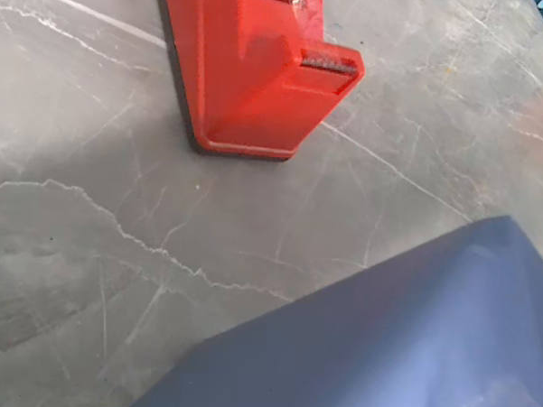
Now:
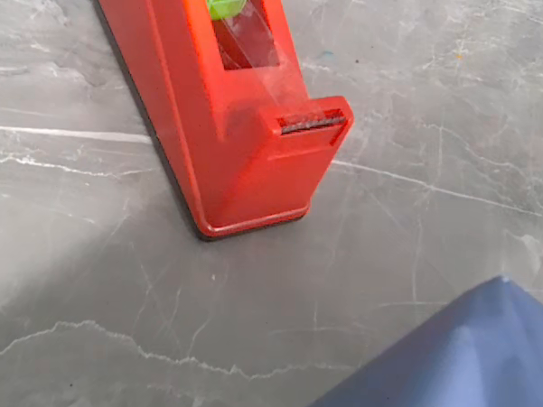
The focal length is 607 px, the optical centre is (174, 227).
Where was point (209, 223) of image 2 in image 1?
[206, 135]
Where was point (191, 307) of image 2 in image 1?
[172, 205]
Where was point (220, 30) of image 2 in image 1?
out of view
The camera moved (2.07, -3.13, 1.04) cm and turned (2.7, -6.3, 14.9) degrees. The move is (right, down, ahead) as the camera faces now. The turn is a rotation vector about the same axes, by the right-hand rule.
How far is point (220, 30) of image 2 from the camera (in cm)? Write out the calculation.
Same point in image 1: out of view, so can't triangulate
Estimated depth: about 26.5 cm
